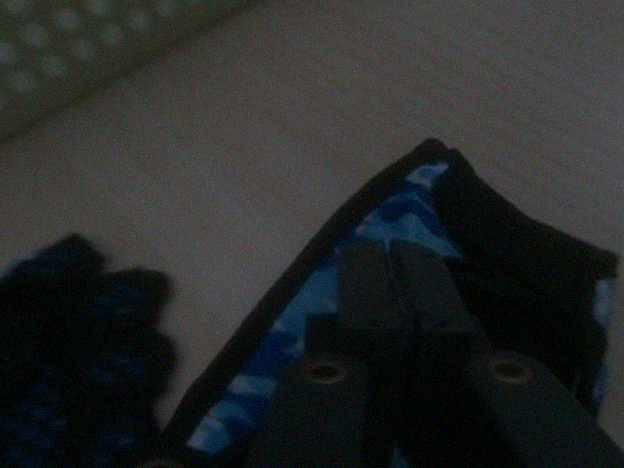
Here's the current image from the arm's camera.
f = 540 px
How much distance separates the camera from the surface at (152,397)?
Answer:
169 millimeters
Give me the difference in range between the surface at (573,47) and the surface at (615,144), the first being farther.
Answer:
37 millimeters
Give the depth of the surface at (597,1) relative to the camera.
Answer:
273 millimeters
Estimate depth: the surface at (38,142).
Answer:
252 millimeters
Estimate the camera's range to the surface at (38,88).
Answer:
247 millimeters
